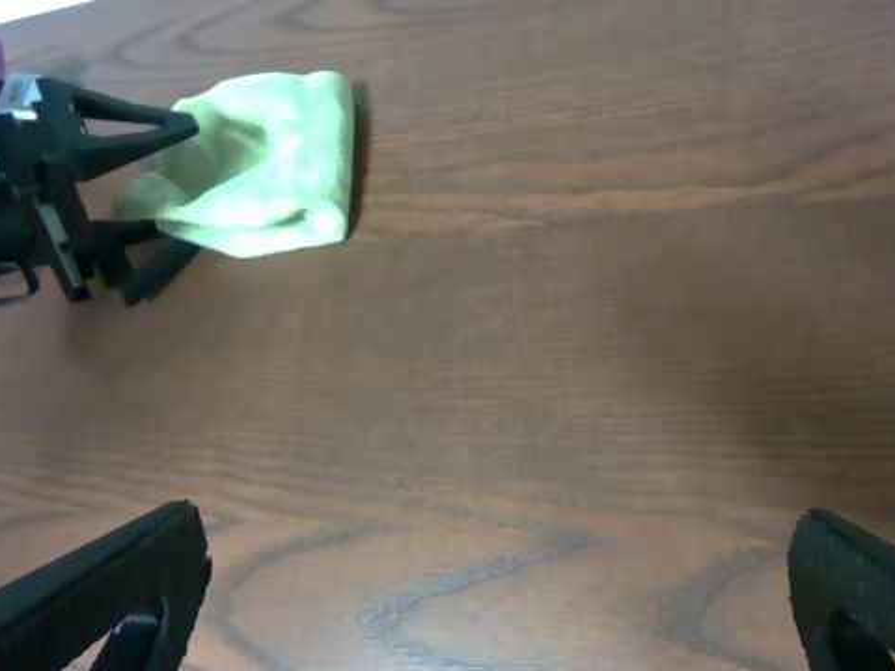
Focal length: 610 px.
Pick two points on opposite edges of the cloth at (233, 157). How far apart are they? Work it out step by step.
Actual size ≈ 12.6 cm
Edges: (233, 79), (233, 256)
Size in the image = 256 - 79 = 177 px
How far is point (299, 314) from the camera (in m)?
0.383
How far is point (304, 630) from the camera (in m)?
0.298
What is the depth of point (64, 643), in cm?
6.6
